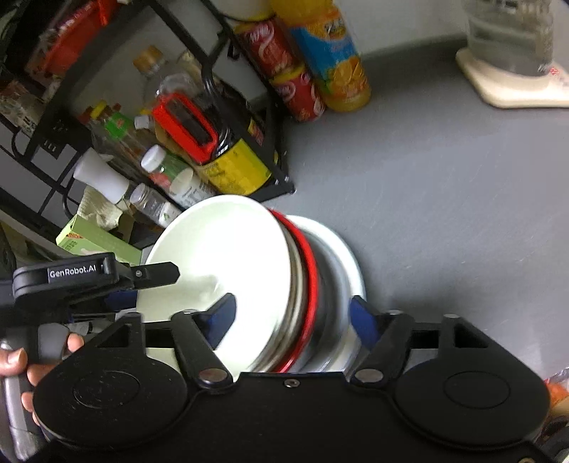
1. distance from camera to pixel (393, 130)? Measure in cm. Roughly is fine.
approximately 33 cm
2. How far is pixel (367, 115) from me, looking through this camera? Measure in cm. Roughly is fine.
approximately 36 cm
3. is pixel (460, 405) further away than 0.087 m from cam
no
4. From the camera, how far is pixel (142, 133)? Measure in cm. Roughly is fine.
approximately 33 cm
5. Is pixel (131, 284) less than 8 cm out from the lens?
no
